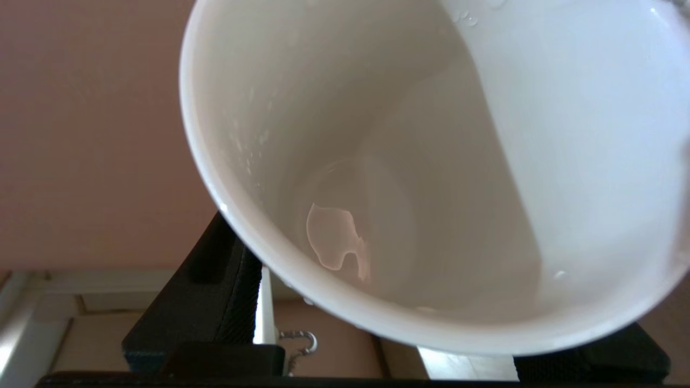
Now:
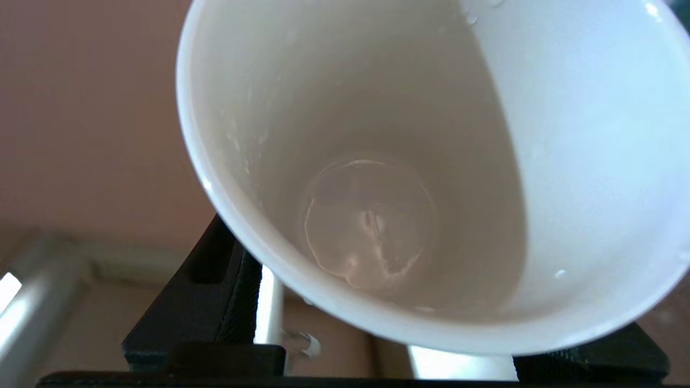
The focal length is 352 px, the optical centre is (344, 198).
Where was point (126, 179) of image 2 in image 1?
[60, 214]
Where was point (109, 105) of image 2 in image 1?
[15, 139]
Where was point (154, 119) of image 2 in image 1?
[72, 146]
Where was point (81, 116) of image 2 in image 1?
out of view
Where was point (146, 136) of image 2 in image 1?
[68, 165]
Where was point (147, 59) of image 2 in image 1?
[43, 81]
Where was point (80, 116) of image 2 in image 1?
out of view
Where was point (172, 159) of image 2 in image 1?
[104, 185]
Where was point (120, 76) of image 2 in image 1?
[18, 105]
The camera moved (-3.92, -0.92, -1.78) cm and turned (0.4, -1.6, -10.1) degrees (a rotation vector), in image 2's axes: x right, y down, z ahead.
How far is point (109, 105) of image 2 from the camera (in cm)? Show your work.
Match in image 1: (15, 139)
Lens distortion: small
Corrected for the turn = (15, 139) rotated by (-0.4, 1.6, 10.1) degrees = (48, 89)
Parallax in x = 48 − 109 = -61 px
Pixels from centre = 48 − 344 = -296 px
Depth = (focal length × move right − pixels from centre × move ahead) ÷ parallax = (352 × (-3.92) − (-296) × (-1.78)) ÷ (-61) = (-1379.84 − 526.88) ÷ (-61) = -1906.72 ÷ (-61) = 31.3 cm
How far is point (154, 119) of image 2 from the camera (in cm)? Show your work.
Match in image 1: (72, 146)
Lens distortion: small
Corrected for the turn = (72, 146) rotated by (-0.4, 1.6, 10.1) degrees = (100, 105)
Parallax in x = 100 − 154 = -54 px
Pixels from centre = 100 − 344 = -244 px
Depth = (focal length × move right − pixels from centre × move ahead) ÷ parallax = (352 × (-3.92) − (-244) × (-1.78)) ÷ (-54) = (-1379.84 − 434.32) ÷ (-54) = -1814.16 ÷ (-54) = 33.6 cm
